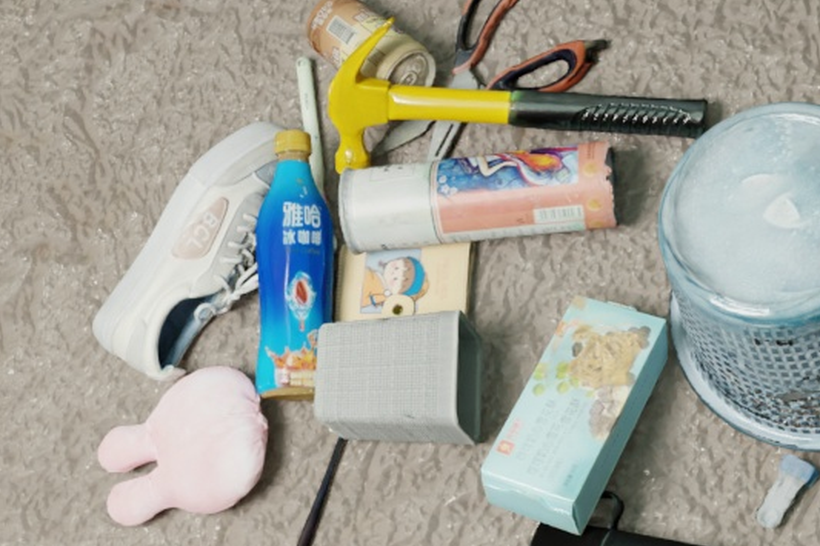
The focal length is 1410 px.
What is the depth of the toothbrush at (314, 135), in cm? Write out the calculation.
Opposite edges: (304, 56), (318, 190)
Physical size parallel to the image plane: about 11.6 cm
Size in the image = sqrt((318 - 304)^2 + (190 - 56)^2) = 135 px
Distance = focal length * physical size / size in the image = 1410 * 11.6 / 135 = 121.2 cm
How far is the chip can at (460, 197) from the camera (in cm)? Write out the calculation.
Opposite edges: (338, 214), (612, 182)
Physical size parallel to the image plane: about 21.8 cm
Size in the image = sqrt((612 - 338)^2 + (214 - 182)^2) = 276 px
Distance = focal length * physical size / size in the image = 1410 * 21.8 / 276 = 111.4 cm
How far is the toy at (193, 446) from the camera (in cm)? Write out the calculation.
Opposite edges: (98, 446), (267, 446)
Physical size parallel to the image plane: about 14.0 cm
Size in the image = 267 - 98 = 169 px
Distance = focal length * physical size / size in the image = 1410 * 14.0 / 169 = 116.8 cm
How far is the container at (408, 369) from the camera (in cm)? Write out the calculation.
Opposite edges: (314, 377), (481, 377)
Physical size parallel to the image plane: about 12.9 cm
Size in the image = 481 - 314 = 167 px
Distance = focal length * physical size / size in the image = 1410 * 12.9 / 167 = 108.9 cm
